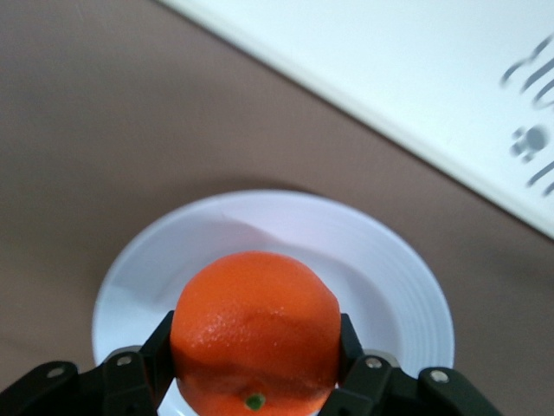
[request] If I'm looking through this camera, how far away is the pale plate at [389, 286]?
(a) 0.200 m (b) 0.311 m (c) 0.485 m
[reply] (a) 0.200 m
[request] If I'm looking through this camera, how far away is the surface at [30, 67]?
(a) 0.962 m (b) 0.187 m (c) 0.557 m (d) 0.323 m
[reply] (b) 0.187 m
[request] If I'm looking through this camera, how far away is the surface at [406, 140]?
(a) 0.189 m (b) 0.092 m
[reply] (a) 0.189 m
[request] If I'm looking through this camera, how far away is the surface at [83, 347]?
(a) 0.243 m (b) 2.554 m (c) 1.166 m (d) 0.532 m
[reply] (a) 0.243 m
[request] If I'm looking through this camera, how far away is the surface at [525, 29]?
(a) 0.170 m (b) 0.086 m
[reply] (a) 0.170 m
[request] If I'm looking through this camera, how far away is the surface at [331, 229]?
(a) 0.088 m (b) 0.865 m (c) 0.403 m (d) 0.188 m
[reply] (d) 0.188 m
